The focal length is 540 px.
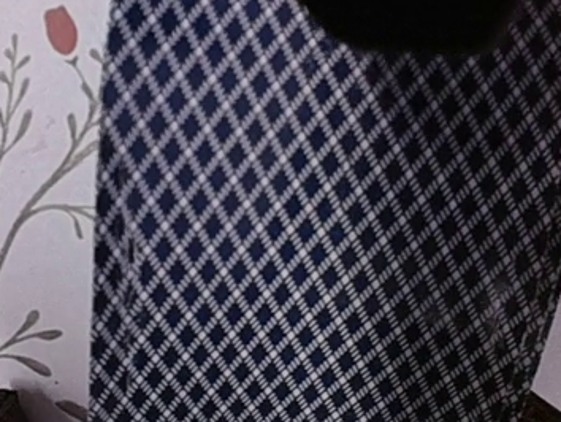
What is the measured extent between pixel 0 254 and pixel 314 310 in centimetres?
5.9

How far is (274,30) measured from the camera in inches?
2.40

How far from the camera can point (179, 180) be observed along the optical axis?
0.215ft

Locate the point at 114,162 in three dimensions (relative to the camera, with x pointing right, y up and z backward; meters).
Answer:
(-0.020, 0.006, -0.065)

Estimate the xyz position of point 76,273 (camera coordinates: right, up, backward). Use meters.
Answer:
(-0.036, -0.012, -0.092)

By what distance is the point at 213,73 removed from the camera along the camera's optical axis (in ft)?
0.204

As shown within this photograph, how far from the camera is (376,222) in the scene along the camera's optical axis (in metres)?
0.067

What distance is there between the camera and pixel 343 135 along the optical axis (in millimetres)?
64

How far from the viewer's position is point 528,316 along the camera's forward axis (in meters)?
0.069

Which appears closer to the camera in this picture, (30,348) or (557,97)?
(557,97)

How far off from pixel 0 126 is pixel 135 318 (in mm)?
44

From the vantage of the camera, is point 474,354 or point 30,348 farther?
point 30,348

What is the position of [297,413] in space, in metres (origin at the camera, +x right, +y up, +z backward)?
(0.003, -0.029, -0.075)

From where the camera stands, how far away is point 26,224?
89mm

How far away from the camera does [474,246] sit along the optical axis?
6.9 centimetres

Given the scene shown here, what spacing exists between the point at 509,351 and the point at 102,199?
59 mm

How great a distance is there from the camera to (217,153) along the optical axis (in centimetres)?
6.5

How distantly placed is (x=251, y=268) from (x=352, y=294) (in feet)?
0.045

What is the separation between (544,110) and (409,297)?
0.099 ft
